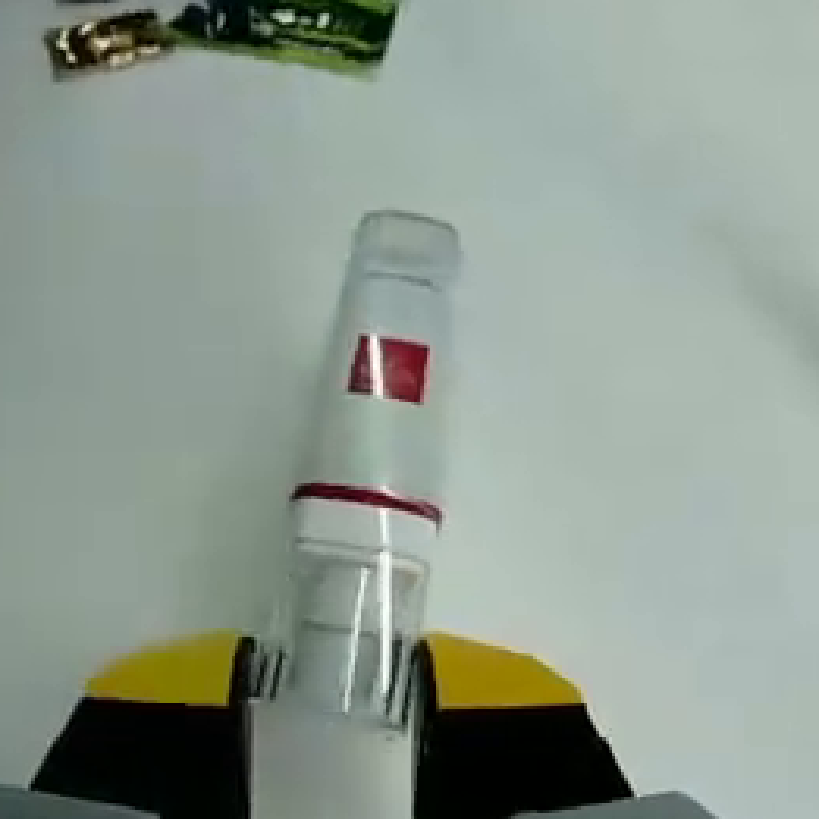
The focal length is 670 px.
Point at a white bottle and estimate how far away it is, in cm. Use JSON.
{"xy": [365, 422], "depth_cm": 12.7}
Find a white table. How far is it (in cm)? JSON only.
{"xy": [663, 174], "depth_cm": 28.5}
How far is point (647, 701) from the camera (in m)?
0.142
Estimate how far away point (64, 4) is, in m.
0.338
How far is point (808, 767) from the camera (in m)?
0.126
